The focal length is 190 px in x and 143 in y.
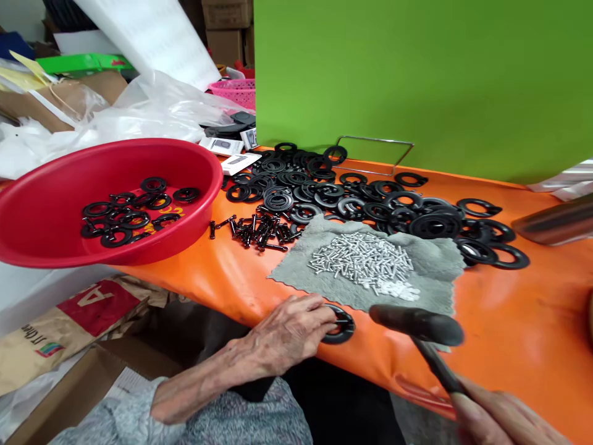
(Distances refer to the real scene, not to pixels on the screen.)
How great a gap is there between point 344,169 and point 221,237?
36.7cm

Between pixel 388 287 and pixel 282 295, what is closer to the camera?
pixel 282 295

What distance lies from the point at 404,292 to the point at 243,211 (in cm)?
31.1

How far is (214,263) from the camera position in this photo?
298 millimetres

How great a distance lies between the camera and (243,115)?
54.3cm

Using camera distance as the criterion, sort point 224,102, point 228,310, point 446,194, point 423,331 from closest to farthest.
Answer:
1. point 423,331
2. point 228,310
3. point 446,194
4. point 224,102

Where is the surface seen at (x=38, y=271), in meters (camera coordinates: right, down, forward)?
(-0.745, 0.195, 0.377)

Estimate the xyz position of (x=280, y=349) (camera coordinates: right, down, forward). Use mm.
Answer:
(-18, 169, 197)

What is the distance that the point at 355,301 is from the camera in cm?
30.9

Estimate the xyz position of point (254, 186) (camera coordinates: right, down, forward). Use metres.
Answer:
(-0.093, -0.104, 0.411)

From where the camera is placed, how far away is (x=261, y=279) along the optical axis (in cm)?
30.0

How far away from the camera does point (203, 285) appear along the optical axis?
27.1 cm

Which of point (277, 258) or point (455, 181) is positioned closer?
point (277, 258)

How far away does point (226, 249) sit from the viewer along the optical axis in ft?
1.054

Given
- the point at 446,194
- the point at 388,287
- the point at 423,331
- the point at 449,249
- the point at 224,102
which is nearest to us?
the point at 423,331

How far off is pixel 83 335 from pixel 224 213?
582 millimetres

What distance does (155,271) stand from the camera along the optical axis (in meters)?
0.274

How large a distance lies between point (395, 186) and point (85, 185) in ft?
2.089

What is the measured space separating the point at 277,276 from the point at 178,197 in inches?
11.73

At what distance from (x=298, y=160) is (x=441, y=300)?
422 mm

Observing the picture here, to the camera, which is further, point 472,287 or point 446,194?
point 446,194

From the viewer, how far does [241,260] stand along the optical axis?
0.314m

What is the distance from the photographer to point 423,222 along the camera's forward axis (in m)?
0.400
